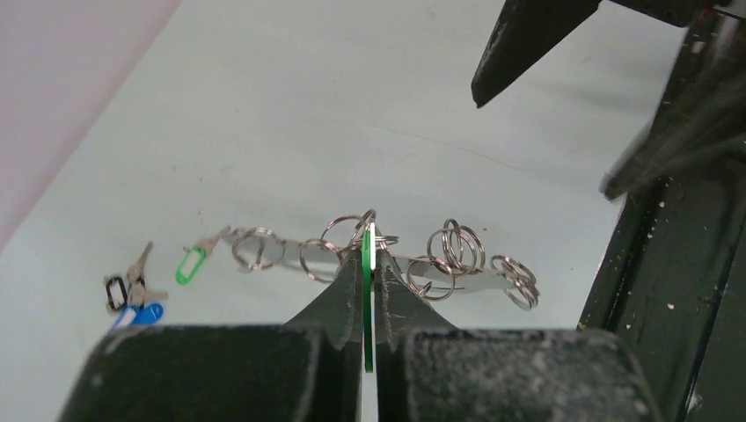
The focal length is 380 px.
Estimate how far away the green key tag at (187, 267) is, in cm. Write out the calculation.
True size ≈ 4.7 cm
Opposite edges: (178, 282), (201, 247)
Size in pixels = sqrt((201 - 178)^2 + (282 - 247)^2) = 42 px
Distance from the camera = focal length * true size / size in pixels = 380 * 4.7 / 42 = 42.5 cm
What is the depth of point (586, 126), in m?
0.384
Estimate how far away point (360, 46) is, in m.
0.493
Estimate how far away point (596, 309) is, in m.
0.329
